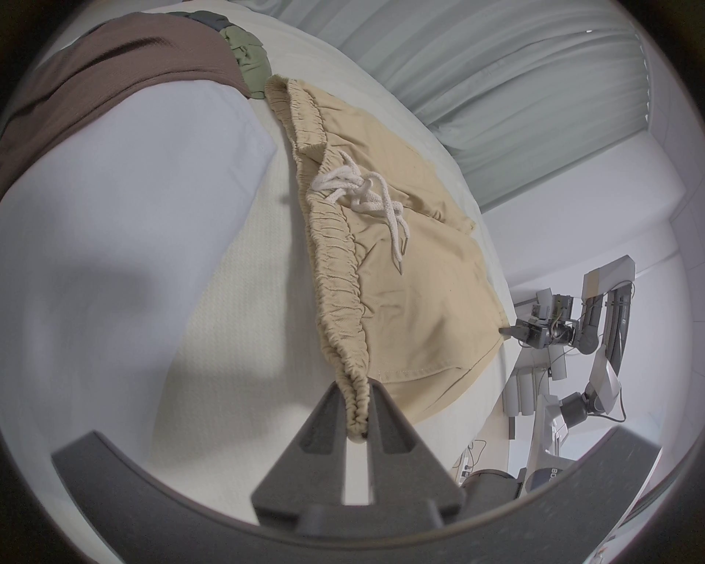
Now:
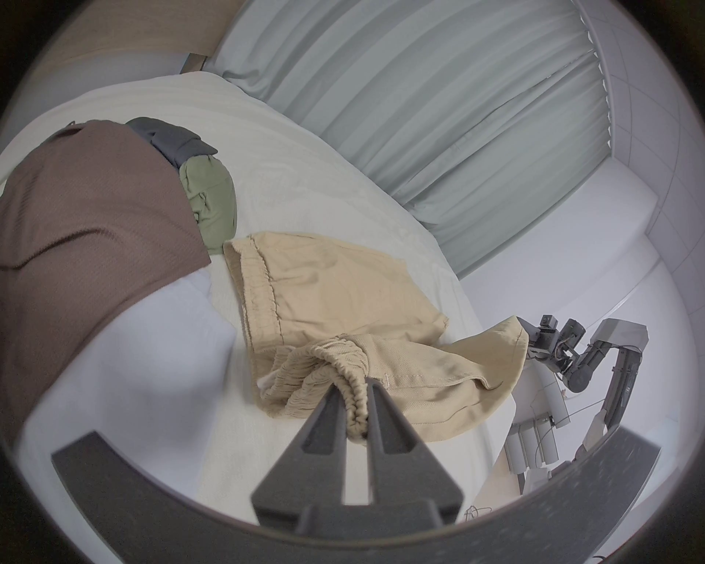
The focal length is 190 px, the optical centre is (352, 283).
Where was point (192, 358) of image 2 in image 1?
[233, 136]
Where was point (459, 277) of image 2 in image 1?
[481, 209]
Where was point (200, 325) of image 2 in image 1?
[245, 119]
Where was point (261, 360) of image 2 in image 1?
[306, 169]
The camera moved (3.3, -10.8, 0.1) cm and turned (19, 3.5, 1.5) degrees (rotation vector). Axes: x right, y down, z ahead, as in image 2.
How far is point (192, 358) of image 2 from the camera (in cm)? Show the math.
In image 1: (233, 136)
Lens distortion: too large to triangulate
Depth by eye ≈ 10.4 cm
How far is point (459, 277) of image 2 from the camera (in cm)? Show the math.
In image 1: (481, 209)
Lens distortion: too large to triangulate
Depth by eye ≈ 202.5 cm
